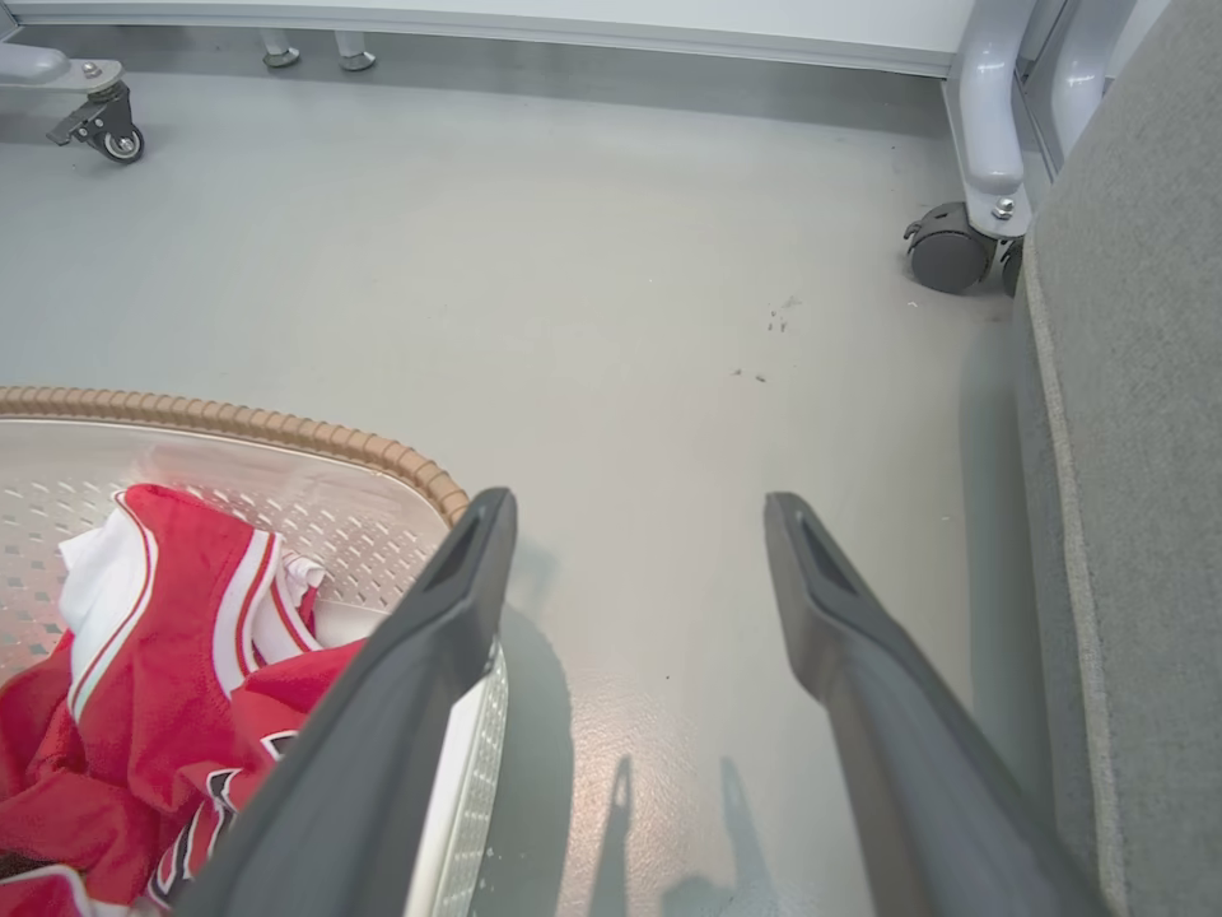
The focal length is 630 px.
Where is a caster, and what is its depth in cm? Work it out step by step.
Pixel: (952, 250)
Endpoints: (925, 215), (972, 284)
Apparent size = √((972 − 925)² + (284 − 215)²) = 83 px
Real size ≈ 5.8 cm
Distance from the camera = focal length × real size ÷ apparent size = 630 × 5.8 ÷ 83 = 44.0 cm
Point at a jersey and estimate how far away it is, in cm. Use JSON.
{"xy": [126, 753], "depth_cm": 23.1}
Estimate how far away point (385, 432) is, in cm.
40.7
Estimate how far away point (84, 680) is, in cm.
24.4
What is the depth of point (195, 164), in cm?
56.9
